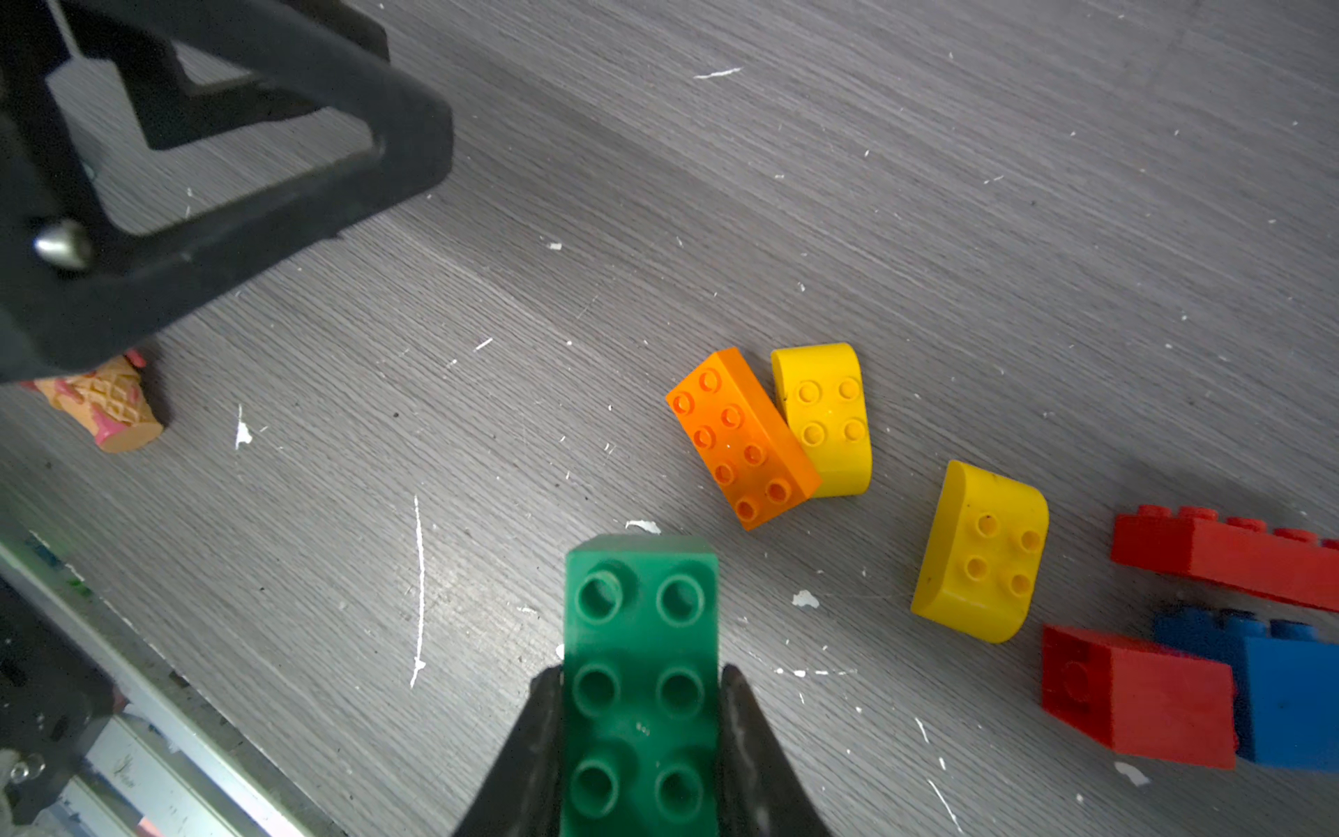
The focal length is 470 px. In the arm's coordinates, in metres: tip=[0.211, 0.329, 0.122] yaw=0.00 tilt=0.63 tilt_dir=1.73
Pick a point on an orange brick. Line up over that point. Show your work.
Orange brick: pixel (760, 466)
Spot straight below the gripper: (648, 690)
Offset right in the picture: about 0.034 m
Offset up in the picture: about 0.048 m
Picture right, in the arm's axes = (cos(yaw), sin(yaw)) = (cos(0.00), sin(0.00)) = (1.000, 0.000)
Picture up, in the arm's axes = (-sin(yaw), cos(yaw)) = (0.000, 1.000)
Move = offset right * picture right + offset up * picture up = 0.034 * (1.000, 0.000) + 0.048 * (0.000, 1.000) = (0.034, 0.048) m
New position = tip + move = (0.211, 0.329) + (0.034, 0.048) = (0.245, 0.377) m
Distance to move = sqrt(0.034^2 + 0.048^2) = 0.059 m
Lined up to begin with (within 0.02 m)? 0.059 >= 0.02, so no
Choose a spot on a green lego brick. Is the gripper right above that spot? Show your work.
Green lego brick: pixel (639, 626)
Spot straight below the gripper: (648, 690)
Offset right in the picture: about -0.001 m
Offset up in the picture: about 0.012 m
Picture right, in the arm's axes = (cos(yaw), sin(yaw)) = (cos(0.00), sin(0.00)) = (1.000, 0.000)
Picture up, in the arm's axes = (-sin(yaw), cos(yaw)) = (0.000, 1.000)
Move = offset right * picture right + offset up * picture up = -0.001 * (1.000, 0.000) + 0.012 * (0.000, 1.000) = (-0.001, 0.012) m
New position = tip + move = (0.211, 0.329) + (-0.001, 0.012) = (0.210, 0.341) m
Distance to move = sqrt((-0.001)^2 + 0.012^2) = 0.012 m
Lined up (within 0.02 m)? 0.012 < 0.02, so yes
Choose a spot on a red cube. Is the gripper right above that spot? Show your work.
Red cube: pixel (1141, 695)
Spot straight below the gripper: (648, 690)
Offset right in the picture: about 0.158 m
Offset up in the picture: about -0.024 m
Picture right, in the arm's axes = (cos(yaw), sin(yaw)) = (cos(0.00), sin(0.00)) = (1.000, 0.000)
Picture up, in the arm's axes = (-sin(yaw), cos(yaw)) = (0.000, 1.000)
Move = offset right * picture right + offset up * picture up = 0.158 * (1.000, 0.000) + (-0.024) * (0.000, 1.000) = (0.158, -0.024) m
New position = tip + move = (0.211, 0.329) + (0.158, -0.024) = (0.369, 0.305) m
Distance to move = sqrt(0.158^2 + (-0.024)^2) = 0.160 m
Lined up (within 0.02 m)? 0.160 >= 0.02, so no
